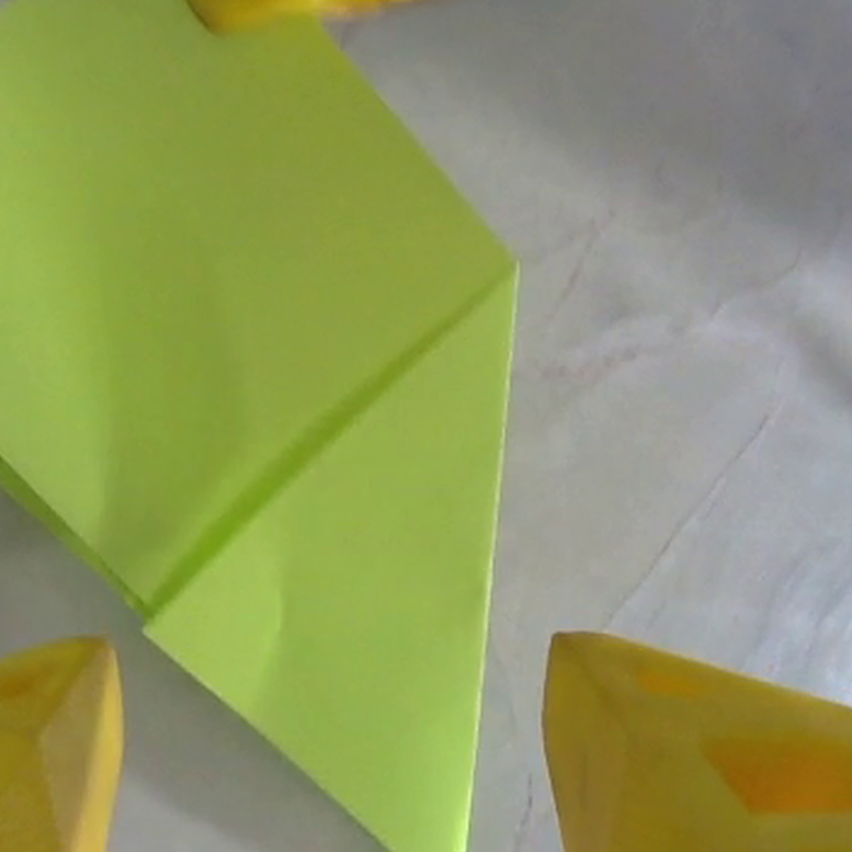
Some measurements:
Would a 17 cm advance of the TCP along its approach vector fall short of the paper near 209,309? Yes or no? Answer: No
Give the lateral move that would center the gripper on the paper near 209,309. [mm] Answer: Left 21 mm
